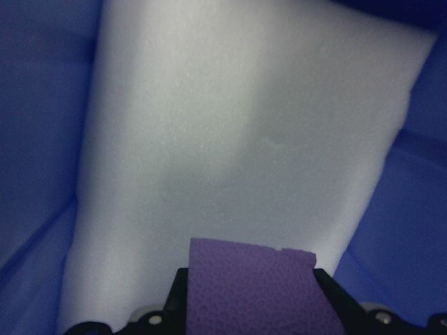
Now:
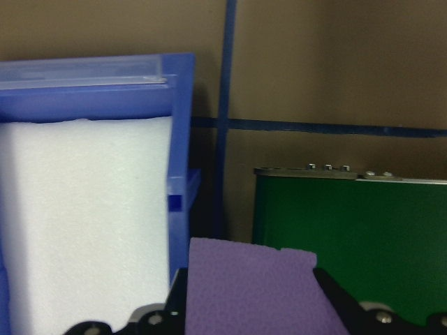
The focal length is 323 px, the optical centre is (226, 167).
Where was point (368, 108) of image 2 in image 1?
out of view
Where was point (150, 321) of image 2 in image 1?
on the gripper
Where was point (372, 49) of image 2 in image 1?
out of view
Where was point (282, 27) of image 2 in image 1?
out of view
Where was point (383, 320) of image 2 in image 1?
on the gripper
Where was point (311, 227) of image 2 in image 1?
out of view
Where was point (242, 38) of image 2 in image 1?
out of view
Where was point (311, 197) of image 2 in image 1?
out of view
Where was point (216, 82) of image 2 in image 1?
out of view
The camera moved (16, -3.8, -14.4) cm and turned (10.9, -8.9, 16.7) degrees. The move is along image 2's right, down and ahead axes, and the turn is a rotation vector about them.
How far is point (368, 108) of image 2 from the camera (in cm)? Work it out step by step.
In image 1: out of view, so can't triangulate
Estimated depth ≈ 32.4 cm
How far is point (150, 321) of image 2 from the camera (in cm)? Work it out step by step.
In image 1: it moves with the camera, so can't triangulate
Estimated depth ≈ 10.7 cm
